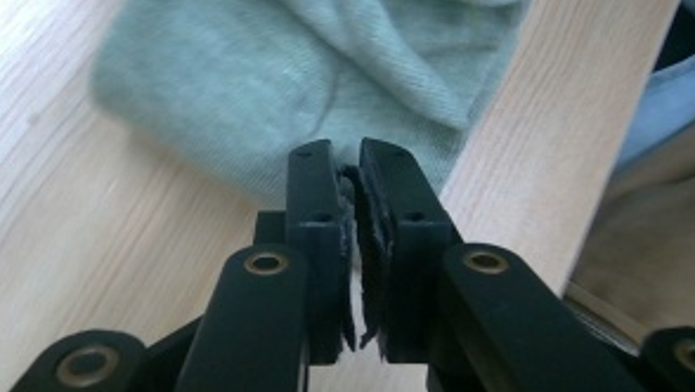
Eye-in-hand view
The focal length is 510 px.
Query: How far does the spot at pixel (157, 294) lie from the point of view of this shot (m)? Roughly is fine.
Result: Somewhere near 0.12 m.
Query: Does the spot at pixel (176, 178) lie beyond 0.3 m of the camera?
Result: no
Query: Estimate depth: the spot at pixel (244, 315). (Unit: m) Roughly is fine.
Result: Somewhere near 0.06 m.
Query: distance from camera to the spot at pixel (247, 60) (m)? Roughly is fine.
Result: Approximately 0.10 m.
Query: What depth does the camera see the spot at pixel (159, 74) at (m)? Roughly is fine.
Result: The spot at pixel (159, 74) sits about 0.10 m away.
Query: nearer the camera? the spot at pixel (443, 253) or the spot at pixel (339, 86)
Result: The spot at pixel (443, 253) is nearer the lens.
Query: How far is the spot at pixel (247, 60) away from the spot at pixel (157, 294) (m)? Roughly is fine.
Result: Looks like 0.06 m.
